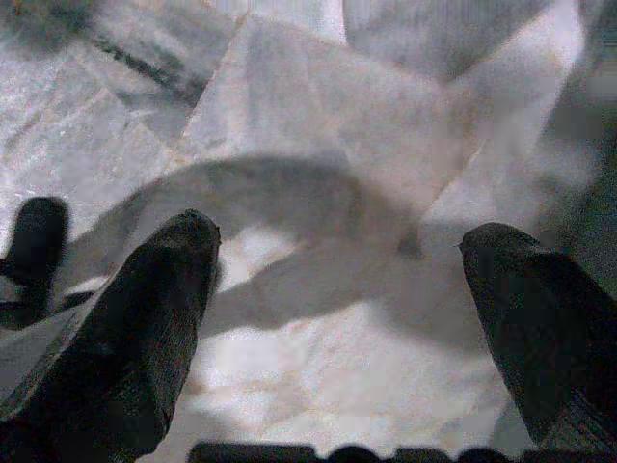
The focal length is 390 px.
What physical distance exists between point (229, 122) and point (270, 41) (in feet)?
0.497

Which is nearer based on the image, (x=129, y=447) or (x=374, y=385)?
(x=129, y=447)

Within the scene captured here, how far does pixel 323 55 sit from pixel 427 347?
53.7 centimetres

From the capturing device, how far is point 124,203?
605 mm

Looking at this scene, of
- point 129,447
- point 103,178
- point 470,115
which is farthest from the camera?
point 470,115

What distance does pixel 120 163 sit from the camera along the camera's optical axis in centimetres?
60.4

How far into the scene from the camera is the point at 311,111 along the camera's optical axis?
2.133ft

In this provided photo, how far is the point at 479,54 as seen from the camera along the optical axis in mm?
694

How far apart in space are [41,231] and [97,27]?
1.067 ft

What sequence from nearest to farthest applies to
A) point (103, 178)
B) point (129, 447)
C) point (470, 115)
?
point (129, 447), point (103, 178), point (470, 115)

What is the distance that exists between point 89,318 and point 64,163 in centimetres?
63.8

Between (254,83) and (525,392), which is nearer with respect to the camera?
(525,392)

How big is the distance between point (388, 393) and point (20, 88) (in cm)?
76.5

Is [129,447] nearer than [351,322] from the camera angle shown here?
Yes

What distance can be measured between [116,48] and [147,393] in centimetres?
67.8

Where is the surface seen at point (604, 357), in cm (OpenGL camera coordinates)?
(4.4, -1.9, -5.7)

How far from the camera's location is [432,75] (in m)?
0.681

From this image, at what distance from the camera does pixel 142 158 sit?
0.609m

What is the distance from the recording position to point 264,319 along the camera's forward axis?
2.102ft

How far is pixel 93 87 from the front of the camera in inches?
23.61

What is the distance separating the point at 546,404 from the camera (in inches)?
2.75

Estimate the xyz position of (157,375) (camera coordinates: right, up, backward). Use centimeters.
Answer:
(-2.7, -2.6, -7.0)

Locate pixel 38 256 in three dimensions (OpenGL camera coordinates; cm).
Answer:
(-38.3, -3.9, -55.3)
